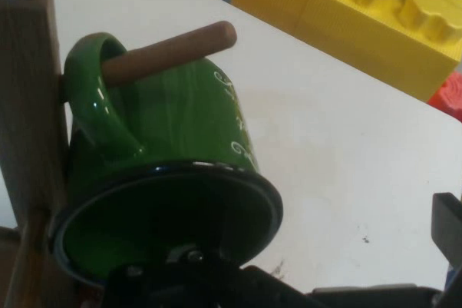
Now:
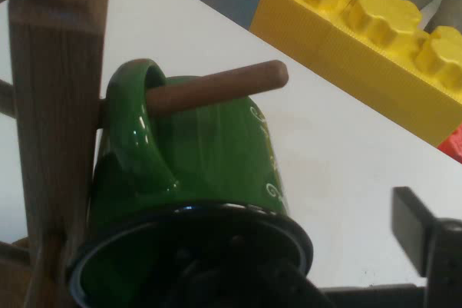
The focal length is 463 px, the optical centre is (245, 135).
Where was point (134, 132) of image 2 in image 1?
[94, 103]
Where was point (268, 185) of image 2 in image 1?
[233, 143]
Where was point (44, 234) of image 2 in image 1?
[29, 211]
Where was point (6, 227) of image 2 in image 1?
[4, 216]
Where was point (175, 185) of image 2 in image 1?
[141, 150]
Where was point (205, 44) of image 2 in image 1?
[183, 20]
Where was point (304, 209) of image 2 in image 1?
[294, 172]
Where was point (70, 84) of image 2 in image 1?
[24, 60]
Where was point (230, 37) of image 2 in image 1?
[208, 10]
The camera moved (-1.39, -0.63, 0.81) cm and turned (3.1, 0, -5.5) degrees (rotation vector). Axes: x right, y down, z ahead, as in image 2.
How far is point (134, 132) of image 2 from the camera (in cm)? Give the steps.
Same point in image 1: (94, 103)
Lens distortion: small
With the camera's turn undone = (94, 103) rotated by (-3.1, 0, 5.5) degrees = (97, 114)
Shift in x = 97 − 134 = -37 px
Pixels from centre = 97 − 245 = -148 px
Depth = (focal length × move right − pixels from centre × move ahead) ÷ shift = (463 × (-1.39) − (-148) × 0.81) ÷ (-37) = (-643.57 − (-119.88)) ÷ (-37) = -523.69 ÷ (-37) = 14.2 cm
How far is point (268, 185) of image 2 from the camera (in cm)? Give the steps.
Same point in image 1: (233, 143)
Lens distortion: small
With the camera's turn undone = (233, 143) rotated by (-3.1, 0, 5.5) degrees = (231, 167)
Shift in x = 231 − 268 = -37 px
Pixels from centre = 231 − 245 = -14 px
Depth = (focal length × move right − pixels from centre × move ahead) ÷ shift = (463 × (-1.39) − (-14) × 0.81) ÷ (-37) = (-643.57 − (-11.34)) ÷ (-37) = -632.23 ÷ (-37) = 17.1 cm
